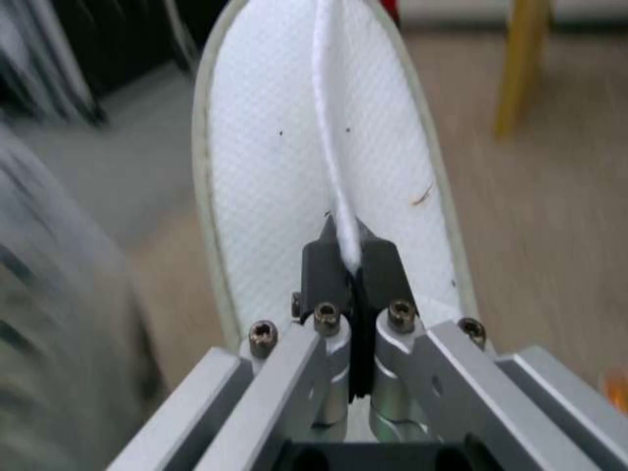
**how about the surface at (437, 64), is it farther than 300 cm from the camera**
no

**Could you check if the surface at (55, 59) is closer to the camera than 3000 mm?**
yes

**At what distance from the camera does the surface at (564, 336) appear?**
about 38.2 cm

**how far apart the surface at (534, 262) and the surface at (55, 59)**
about 145.2 cm

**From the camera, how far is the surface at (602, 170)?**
about 55.8 cm

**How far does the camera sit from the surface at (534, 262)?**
about 45.9 cm

